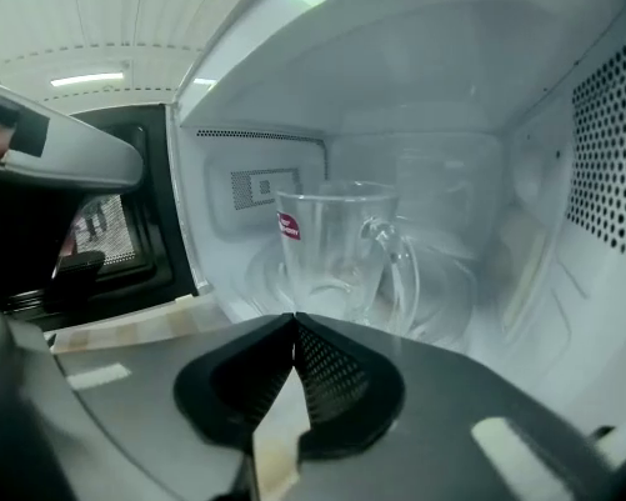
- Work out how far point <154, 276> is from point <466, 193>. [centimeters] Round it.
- 42 cm
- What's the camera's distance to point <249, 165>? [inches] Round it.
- 9 in
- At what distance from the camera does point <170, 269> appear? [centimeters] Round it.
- 19 cm
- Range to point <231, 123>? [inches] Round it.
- 7 in
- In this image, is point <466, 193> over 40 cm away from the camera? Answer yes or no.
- no
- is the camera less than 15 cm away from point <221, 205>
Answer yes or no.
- no
